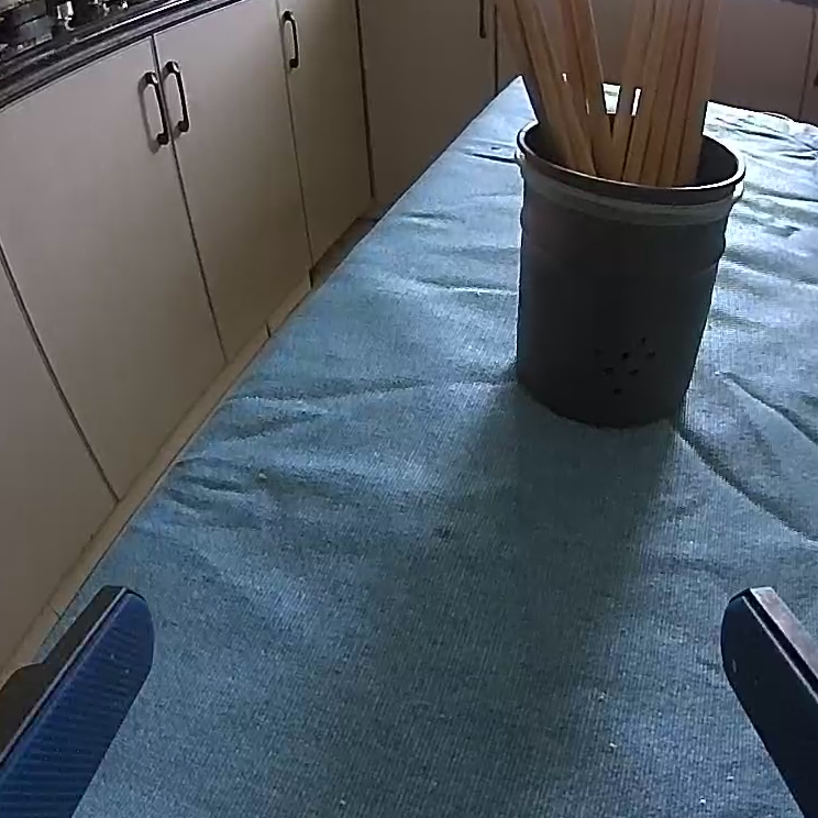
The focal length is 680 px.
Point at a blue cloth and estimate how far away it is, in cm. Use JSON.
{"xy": [435, 799], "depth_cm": 15.6}
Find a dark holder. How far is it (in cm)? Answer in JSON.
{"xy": [619, 264], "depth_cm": 21.4}
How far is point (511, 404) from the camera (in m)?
0.270
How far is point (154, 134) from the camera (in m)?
0.976
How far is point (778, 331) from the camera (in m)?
0.308
